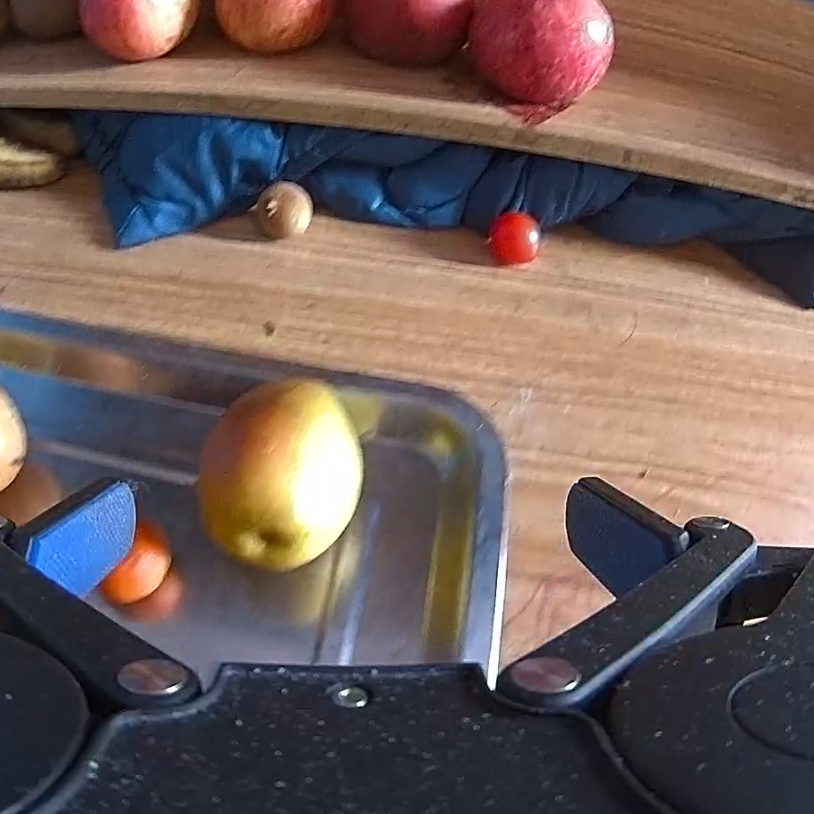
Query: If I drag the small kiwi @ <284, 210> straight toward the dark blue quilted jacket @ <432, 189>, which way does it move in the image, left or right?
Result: Right
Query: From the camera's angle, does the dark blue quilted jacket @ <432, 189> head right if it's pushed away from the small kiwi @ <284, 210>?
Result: Yes
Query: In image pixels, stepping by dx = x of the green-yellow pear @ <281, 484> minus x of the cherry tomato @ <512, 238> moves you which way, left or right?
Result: Left
